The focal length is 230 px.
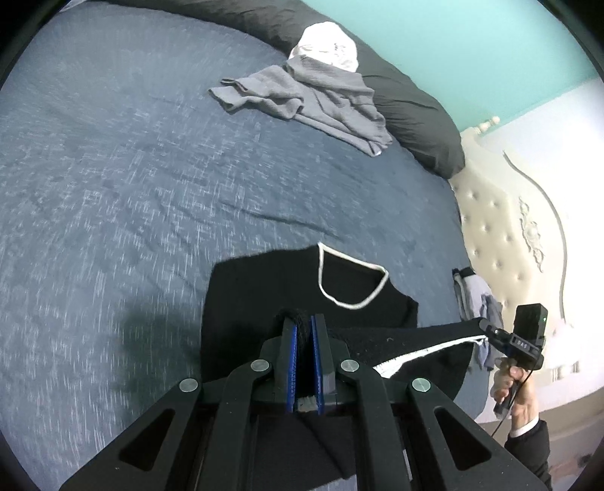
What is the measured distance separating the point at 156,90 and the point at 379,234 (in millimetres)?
506

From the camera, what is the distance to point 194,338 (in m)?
0.20

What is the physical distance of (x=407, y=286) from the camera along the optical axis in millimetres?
496

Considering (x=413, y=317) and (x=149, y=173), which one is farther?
(x=413, y=317)

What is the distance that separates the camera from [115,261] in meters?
0.16

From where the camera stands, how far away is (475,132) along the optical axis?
96.5 cm

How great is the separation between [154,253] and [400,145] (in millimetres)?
988

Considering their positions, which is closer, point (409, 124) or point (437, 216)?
point (409, 124)

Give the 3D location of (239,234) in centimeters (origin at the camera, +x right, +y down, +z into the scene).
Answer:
(-7.4, -2.7, 26.6)

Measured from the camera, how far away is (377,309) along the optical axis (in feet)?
1.21

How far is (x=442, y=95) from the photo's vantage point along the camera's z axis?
0.83 metres

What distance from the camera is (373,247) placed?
17.56 inches

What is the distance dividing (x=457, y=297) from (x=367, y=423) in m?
0.87

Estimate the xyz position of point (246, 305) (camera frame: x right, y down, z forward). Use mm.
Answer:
(-59, 50, 234)

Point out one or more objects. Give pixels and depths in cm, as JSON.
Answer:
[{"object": "dark pillow", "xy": [412, 110], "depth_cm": 71.9}, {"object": "grey garment", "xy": [313, 98], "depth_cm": 48.7}, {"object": "blue bedspread", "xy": [132, 170], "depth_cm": 19.2}]

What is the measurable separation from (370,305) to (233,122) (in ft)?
1.20

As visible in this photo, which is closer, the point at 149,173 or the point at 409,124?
the point at 149,173

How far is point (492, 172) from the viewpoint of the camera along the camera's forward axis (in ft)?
2.90
